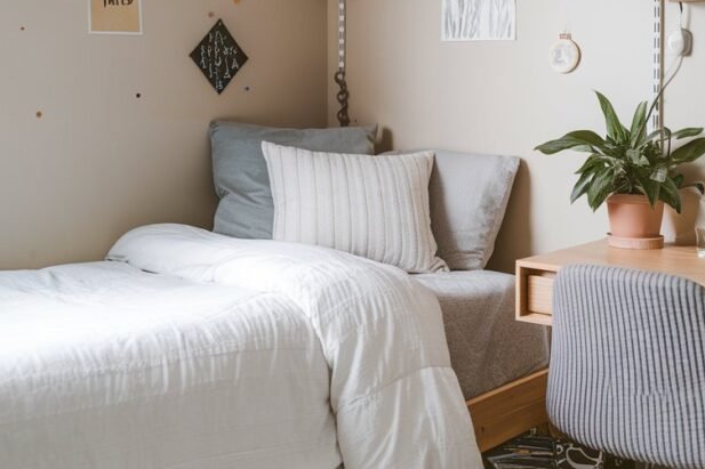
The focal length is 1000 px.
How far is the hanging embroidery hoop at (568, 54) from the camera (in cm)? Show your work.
Endpoints: (565, 32), (565, 75)
Physical span ≈ 12.3 cm
Span in pixels = 75 − 32 = 43 px
Depth = focal length × physical span ÷ span in pixels = 1000 × 12.3 ÷ 43 = 286.0 cm
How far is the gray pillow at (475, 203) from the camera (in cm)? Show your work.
Endpoints: (474, 153), (474, 270)
Physical span ≈ 34.2 cm
Span in pixels = 270 − 153 = 117 px
Depth = focal length × physical span ÷ span in pixels = 1000 × 34.2 ÷ 117 = 292.3 cm
